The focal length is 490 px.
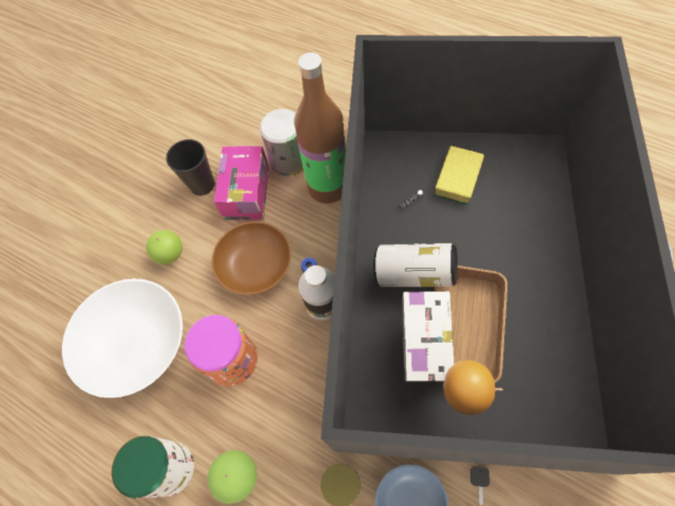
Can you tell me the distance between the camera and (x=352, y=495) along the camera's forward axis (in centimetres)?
65.8

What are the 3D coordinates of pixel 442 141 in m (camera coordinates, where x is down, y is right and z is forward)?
(-0.213, 0.201, 0.945)

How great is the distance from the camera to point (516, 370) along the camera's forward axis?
0.755m

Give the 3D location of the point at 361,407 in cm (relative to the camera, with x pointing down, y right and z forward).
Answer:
(23.4, 3.6, 74.6)

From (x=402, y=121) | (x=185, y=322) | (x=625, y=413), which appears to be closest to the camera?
(x=625, y=413)

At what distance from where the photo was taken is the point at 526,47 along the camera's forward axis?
0.761 meters

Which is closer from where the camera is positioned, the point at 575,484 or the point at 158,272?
the point at 575,484

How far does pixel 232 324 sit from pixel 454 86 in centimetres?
54.0

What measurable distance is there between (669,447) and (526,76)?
574 mm

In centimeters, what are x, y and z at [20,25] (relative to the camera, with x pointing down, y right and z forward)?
(-53.7, -74.8, 116.6)

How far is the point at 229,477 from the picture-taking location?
662 mm

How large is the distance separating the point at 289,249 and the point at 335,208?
128mm

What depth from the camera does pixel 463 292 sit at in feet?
2.660

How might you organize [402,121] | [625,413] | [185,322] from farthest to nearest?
[402,121]
[185,322]
[625,413]

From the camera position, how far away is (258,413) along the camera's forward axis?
755 mm

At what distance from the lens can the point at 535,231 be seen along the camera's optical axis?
2.799ft

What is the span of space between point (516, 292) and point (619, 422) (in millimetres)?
233

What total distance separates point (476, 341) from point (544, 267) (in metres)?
0.178

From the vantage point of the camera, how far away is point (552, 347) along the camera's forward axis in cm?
76.7

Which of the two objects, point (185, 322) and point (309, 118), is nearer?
point (309, 118)

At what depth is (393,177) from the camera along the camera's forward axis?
0.918 meters

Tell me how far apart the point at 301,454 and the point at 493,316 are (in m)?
0.366

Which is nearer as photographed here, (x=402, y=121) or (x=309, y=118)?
(x=309, y=118)
